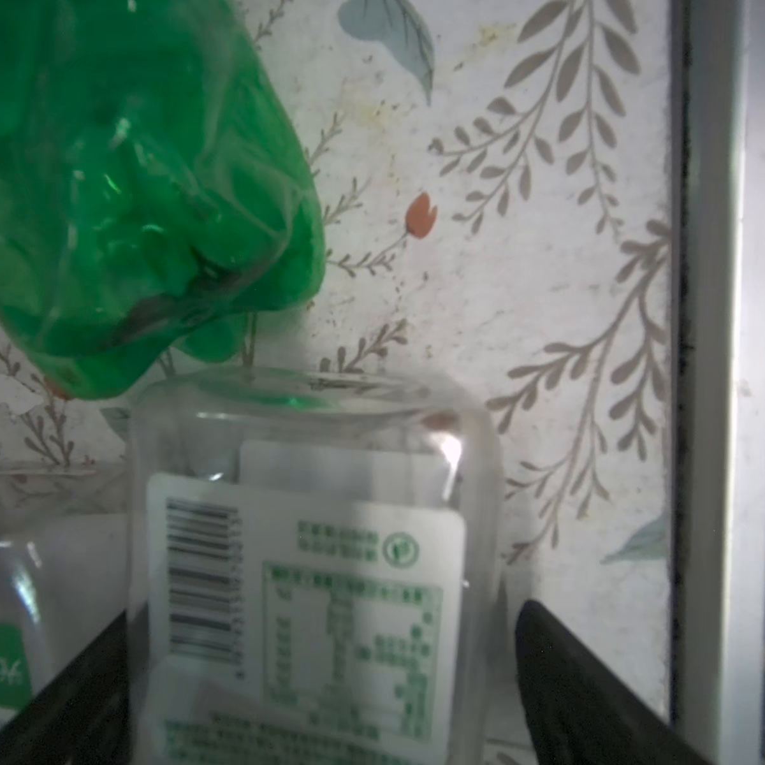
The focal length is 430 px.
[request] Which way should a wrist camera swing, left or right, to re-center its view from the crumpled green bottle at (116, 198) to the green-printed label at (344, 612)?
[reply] Right.
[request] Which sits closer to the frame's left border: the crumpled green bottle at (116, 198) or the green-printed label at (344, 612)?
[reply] The crumpled green bottle.
